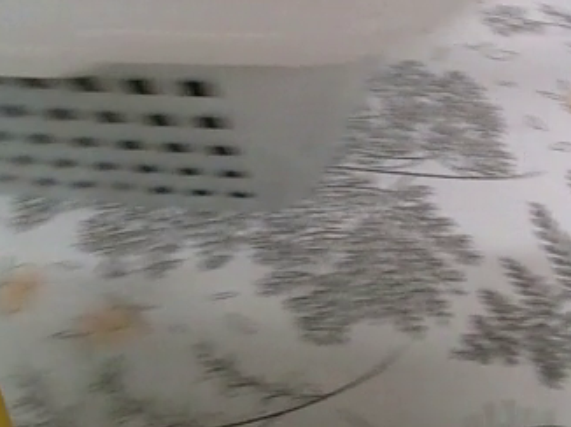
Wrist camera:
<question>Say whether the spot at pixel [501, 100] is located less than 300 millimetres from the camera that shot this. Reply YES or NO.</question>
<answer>YES.</answer>
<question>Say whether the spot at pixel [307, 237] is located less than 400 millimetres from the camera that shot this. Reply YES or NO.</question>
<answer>YES.</answer>
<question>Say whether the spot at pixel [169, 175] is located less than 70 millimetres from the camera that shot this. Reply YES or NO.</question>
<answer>NO.</answer>
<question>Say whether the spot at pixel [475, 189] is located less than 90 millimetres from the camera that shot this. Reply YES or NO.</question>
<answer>NO.</answer>
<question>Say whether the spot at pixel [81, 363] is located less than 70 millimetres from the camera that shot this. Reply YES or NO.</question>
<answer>NO.</answer>
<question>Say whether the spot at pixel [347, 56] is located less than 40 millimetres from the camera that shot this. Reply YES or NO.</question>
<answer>NO.</answer>
